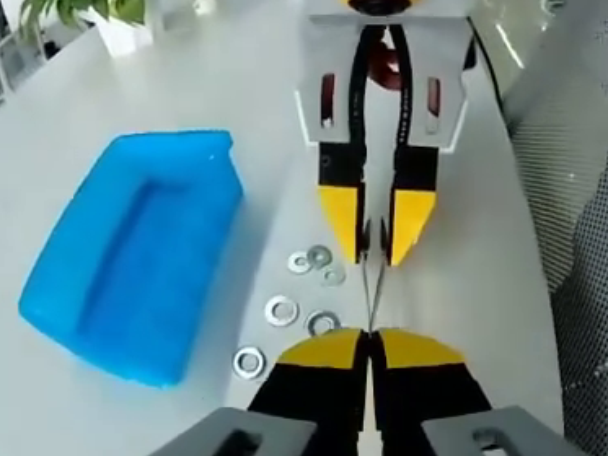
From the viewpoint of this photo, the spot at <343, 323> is 189 millimetres away.
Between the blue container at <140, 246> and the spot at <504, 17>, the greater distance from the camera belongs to the spot at <504, 17>.
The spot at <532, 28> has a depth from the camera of 1859 millimetres.
